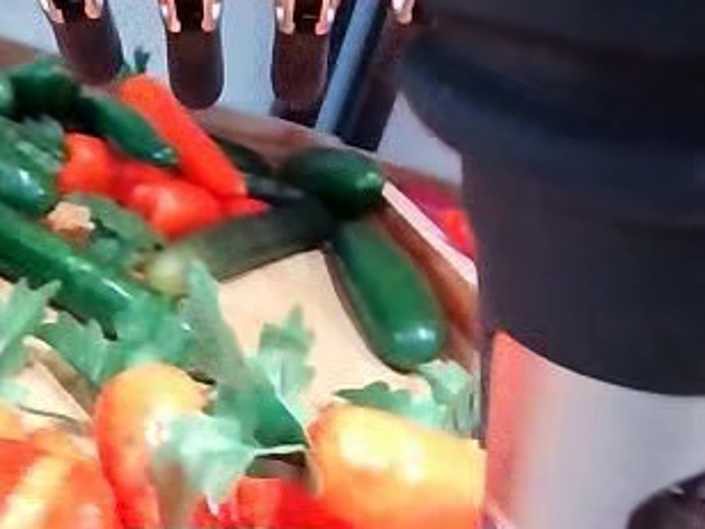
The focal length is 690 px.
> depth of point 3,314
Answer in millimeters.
267mm from the camera.
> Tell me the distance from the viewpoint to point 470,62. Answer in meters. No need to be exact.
Estimated at 0.07m.
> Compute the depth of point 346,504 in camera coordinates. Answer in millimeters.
Estimated at 181mm.
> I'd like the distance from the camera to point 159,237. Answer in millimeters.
I'd estimate 429mm.
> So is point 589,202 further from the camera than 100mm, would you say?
no
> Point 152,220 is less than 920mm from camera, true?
yes
